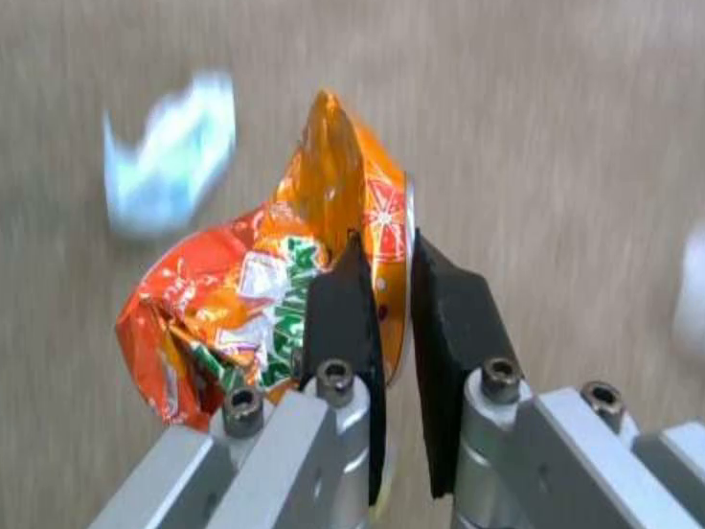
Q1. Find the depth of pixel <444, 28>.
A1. Approximately 43.5 centimetres

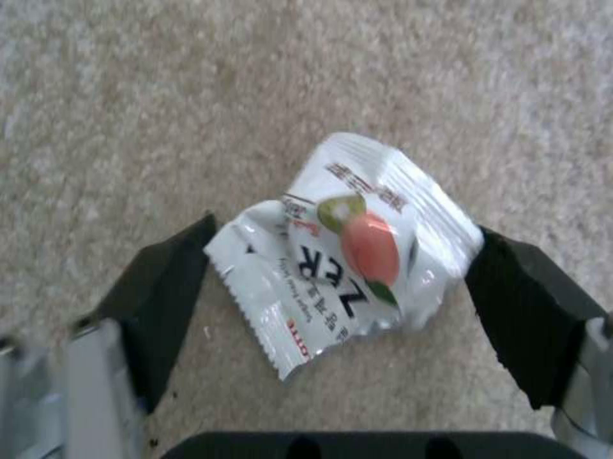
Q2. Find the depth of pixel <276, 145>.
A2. Approximately 12.7 centimetres

